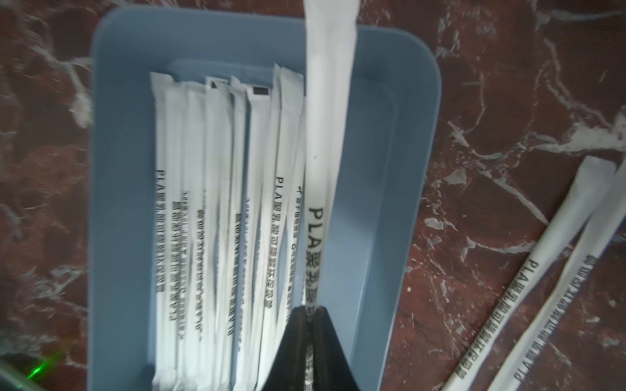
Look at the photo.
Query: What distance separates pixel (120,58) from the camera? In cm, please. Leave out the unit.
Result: 13.6
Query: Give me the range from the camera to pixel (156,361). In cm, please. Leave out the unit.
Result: 17.3
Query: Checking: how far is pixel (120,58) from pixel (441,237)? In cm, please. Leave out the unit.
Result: 23.6
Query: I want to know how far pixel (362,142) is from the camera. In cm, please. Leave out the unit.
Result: 14.8
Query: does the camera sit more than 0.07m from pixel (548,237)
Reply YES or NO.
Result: YES
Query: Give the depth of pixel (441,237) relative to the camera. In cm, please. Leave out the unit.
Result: 15.2
